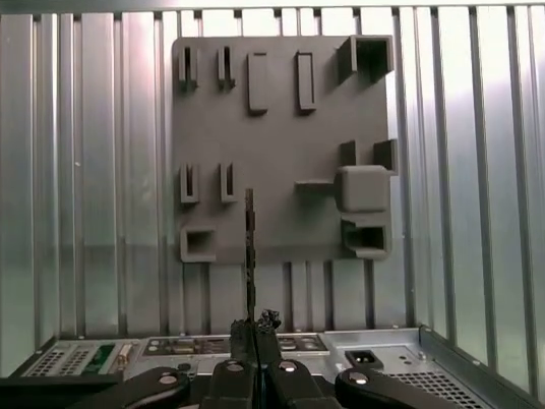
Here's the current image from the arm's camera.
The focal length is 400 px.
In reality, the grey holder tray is 202 mm wide.
